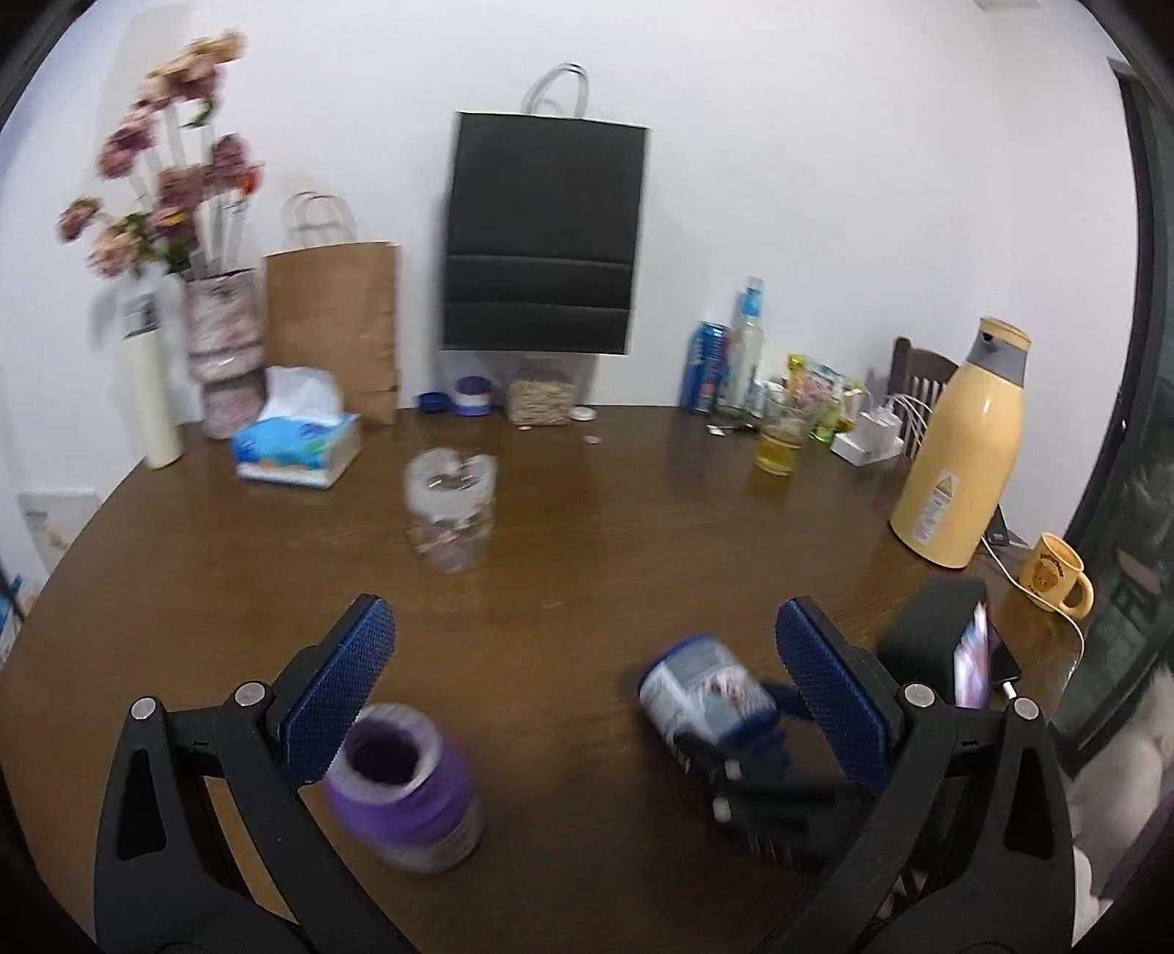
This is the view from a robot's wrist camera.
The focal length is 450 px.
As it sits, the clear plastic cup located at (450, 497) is 9 cm tall.
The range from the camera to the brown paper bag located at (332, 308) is 53 cm.
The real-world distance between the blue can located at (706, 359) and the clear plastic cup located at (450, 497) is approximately 58 cm.
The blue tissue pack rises 6 cm from the tabletop.
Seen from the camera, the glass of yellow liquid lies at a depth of 60 cm.
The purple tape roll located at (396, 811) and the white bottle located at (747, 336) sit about 82 cm from each other.
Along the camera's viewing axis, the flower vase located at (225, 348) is 46 cm out.
